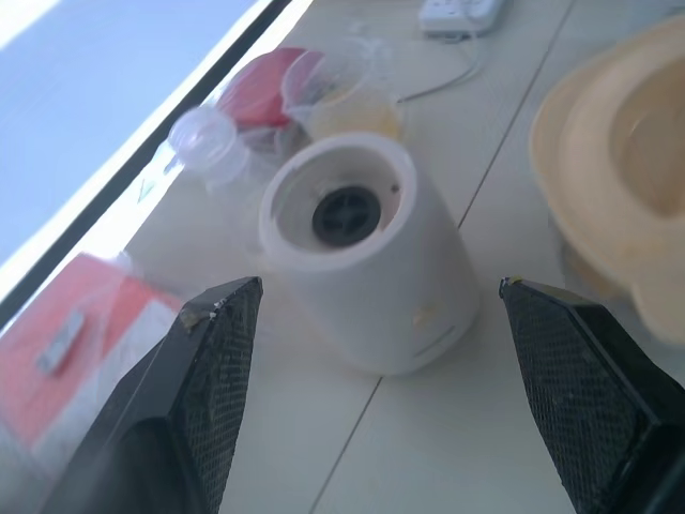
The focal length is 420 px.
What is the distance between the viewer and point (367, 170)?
0.261 metres

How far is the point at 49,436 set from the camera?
36.7cm

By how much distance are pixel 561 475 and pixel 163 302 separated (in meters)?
0.389

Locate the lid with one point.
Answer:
(620, 182)

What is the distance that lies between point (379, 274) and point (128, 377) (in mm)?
170

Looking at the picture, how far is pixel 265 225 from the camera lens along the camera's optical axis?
26.0 centimetres

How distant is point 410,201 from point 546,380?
0.159 meters

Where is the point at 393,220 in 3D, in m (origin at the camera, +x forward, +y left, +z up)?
(0.228, -0.028, 0.020)

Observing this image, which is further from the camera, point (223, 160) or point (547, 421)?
point (223, 160)

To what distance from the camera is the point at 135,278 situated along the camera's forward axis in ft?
1.421

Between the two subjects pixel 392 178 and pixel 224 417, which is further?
pixel 392 178

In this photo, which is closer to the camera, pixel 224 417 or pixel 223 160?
pixel 224 417

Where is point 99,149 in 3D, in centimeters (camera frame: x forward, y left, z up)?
(67.3, 38.9, 17.4)

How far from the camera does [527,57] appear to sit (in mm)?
448

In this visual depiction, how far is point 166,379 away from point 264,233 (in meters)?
0.201

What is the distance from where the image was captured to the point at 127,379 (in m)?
0.062

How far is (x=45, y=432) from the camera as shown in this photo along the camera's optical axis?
14.60 inches

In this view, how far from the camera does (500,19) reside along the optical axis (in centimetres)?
48.9
